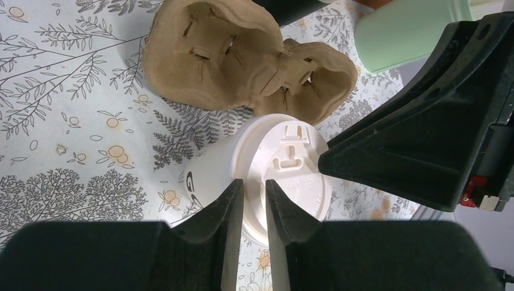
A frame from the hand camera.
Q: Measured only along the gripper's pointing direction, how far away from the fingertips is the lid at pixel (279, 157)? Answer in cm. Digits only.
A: 2.0
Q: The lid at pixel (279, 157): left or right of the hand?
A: right
